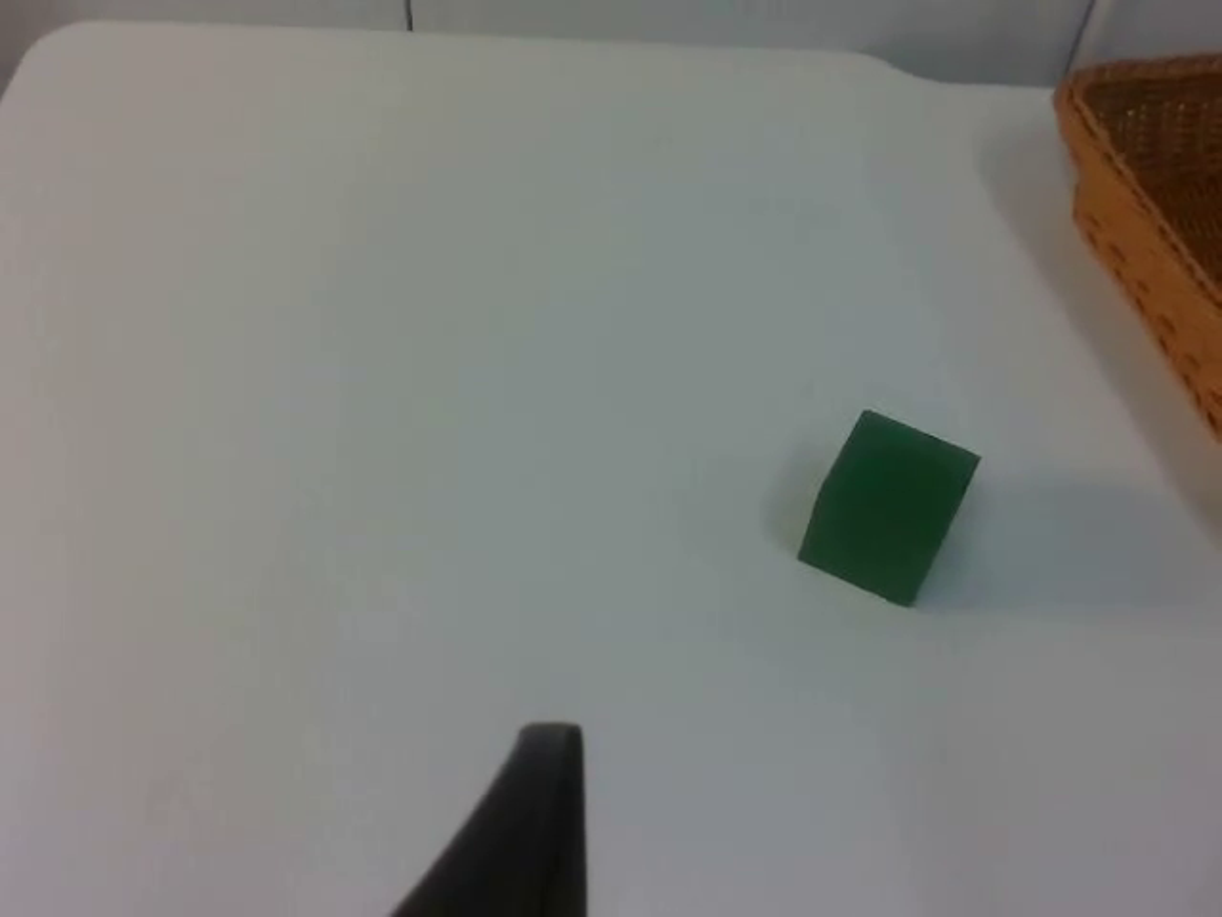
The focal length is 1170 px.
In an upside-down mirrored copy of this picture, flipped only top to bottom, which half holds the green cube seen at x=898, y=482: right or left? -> right
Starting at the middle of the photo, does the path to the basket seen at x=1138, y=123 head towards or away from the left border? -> away from
